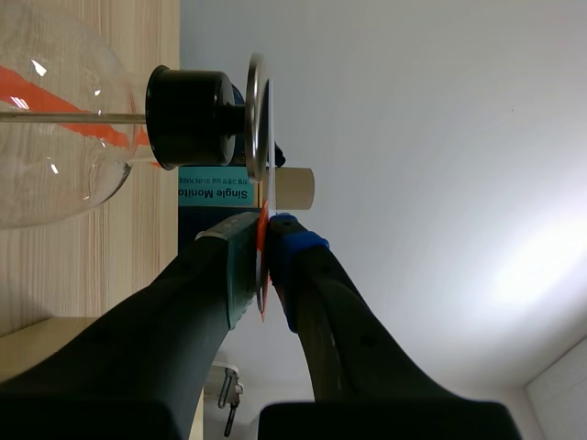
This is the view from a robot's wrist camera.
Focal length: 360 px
The z-distance from the camera to the point at (x=572, y=165) is 115.3 cm.
Depth comparison of the black stopper @ (x=187, y=116) and the point at (x=443, y=177): the farther is the point at (x=443, y=177).
As far as I can tell, the point at (x=27, y=63) is 22.3 cm from the camera.
The z-distance from the camera to the point at (x=238, y=203) is 59.6 cm.
Of the point at (x=535, y=144) and the point at (x=482, y=354), nearest the camera position is the point at (x=535, y=144).
The depth at the point at (x=343, y=315) is 7.1 cm.
